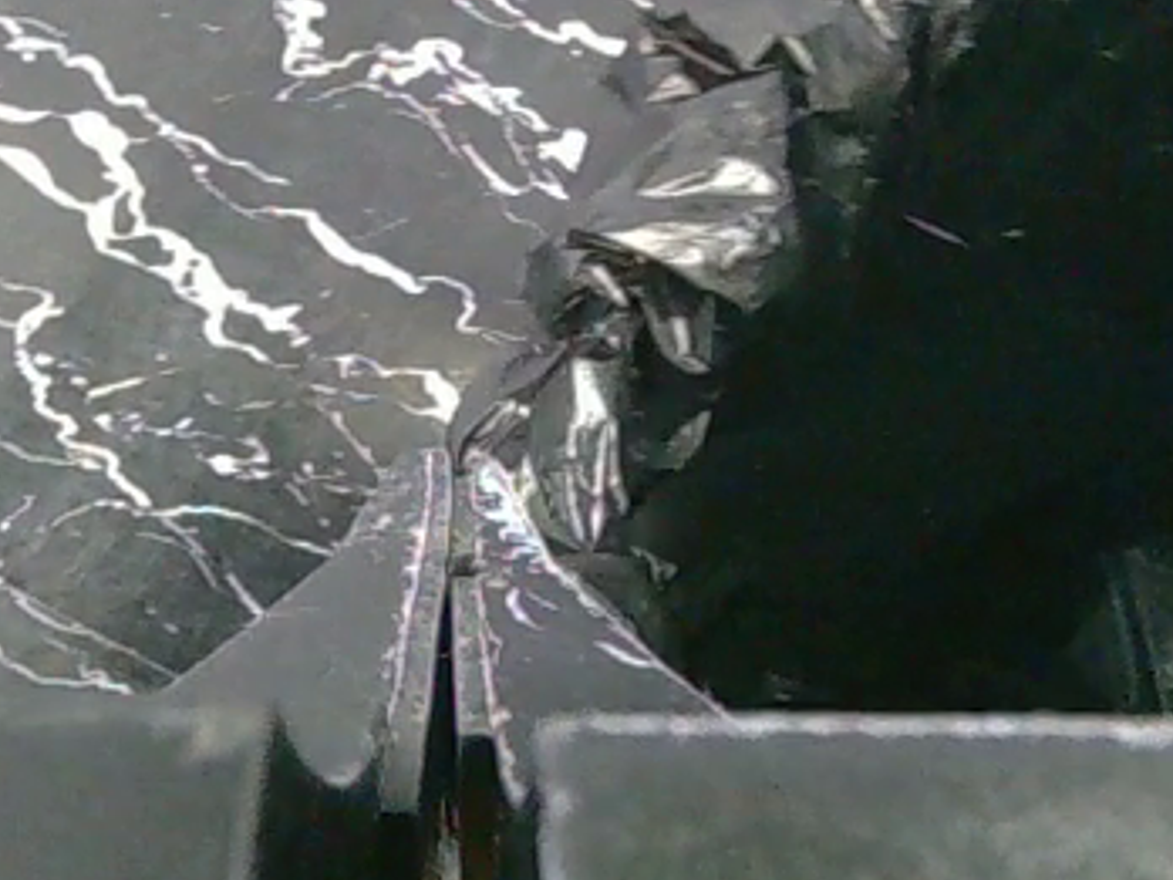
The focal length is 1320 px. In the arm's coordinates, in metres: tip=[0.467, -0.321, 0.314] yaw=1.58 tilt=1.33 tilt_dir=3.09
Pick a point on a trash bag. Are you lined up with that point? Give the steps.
Trash bag: pixel (1033, 301)
Going straight down, the gripper lands at: (222, 780)
Error right in the picture ~ 0.161 m
Error up in the picture ~ 0.091 m
Picture right, in the arm's axes = (cos(yaw), sin(yaw)) = (cos(1.58), sin(1.58)) = (-0.009, 1.000)
Picture up, in the arm's axes = (-sin(yaw), cos(yaw)) = (-1.000, -0.009)
Move = error right * picture right + error up * picture up = 0.161 * (-0.009, 1.000) + 0.091 * (-1.000, -0.009) = (-0.092, 0.160) m
New position = tip + move = (0.467, -0.321) + (-0.092, 0.160) = (0.375, -0.161) m
Length of the move = sqrt((-0.092)**2 + 0.160**2) = 0.185 m
Lined up (within 0.02 m)? 0.185 >= 0.02, so no
